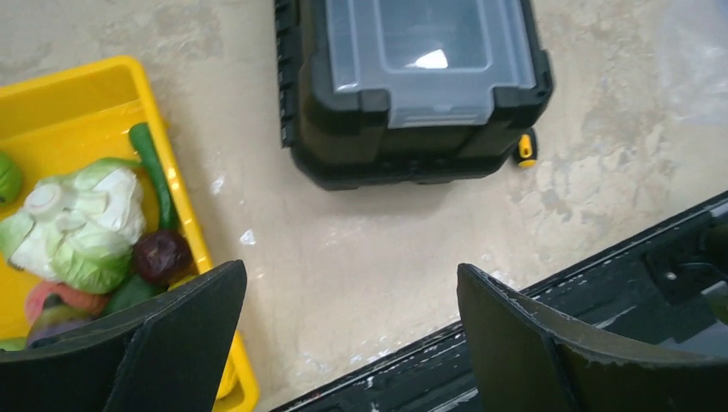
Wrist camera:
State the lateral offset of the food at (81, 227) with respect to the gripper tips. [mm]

left: 240 mm

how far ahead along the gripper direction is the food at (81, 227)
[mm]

~117 mm

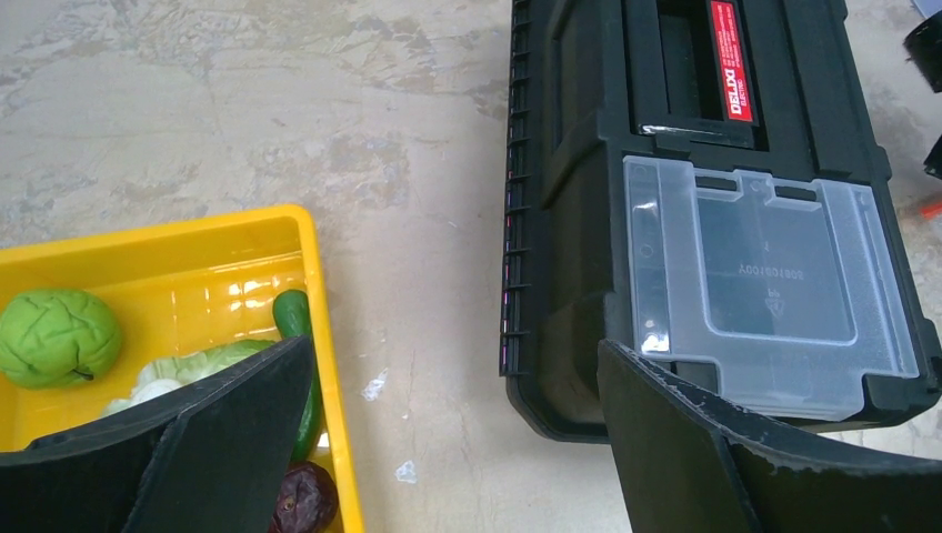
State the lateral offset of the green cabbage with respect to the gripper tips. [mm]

left: 269 mm

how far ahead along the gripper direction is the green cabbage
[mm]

~93 mm

